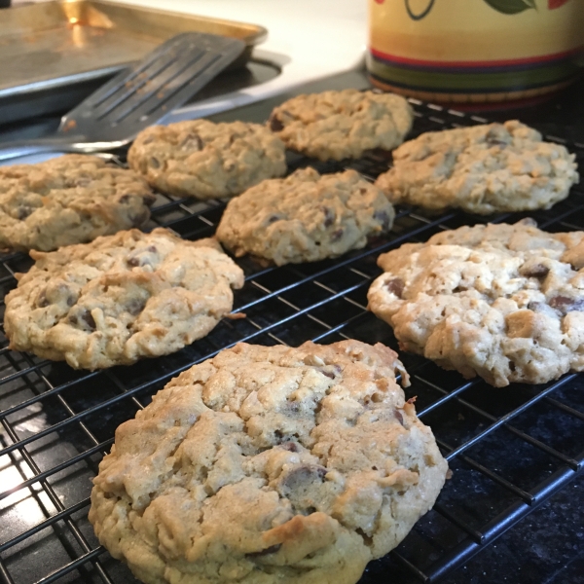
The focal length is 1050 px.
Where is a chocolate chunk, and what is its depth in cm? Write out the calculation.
Position in the image: (303, 478)
Endpoints: (281, 488), (325, 468)
Apparent size = √((325 - 281)² + (488 - 468)²) = 48 px
Actual size ≈ 1.1 cm
Depth = focal length · actual size / apparent size = 1050 · 1.1 / 48 = 24.1 cm
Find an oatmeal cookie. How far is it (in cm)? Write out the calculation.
Position in the image: (481, 169)
Endpoints: (378, 179), (576, 167)
Apparent size = √((576 - 378)² + (179 - 167)²) = 198 px
Actual size ≈ 7.1 cm
Depth = focal length · actual size / apparent size = 1050 · 7.1 / 198 = 37.7 cm
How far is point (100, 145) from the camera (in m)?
0.431
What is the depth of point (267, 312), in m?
0.325
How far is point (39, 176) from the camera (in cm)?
37.7
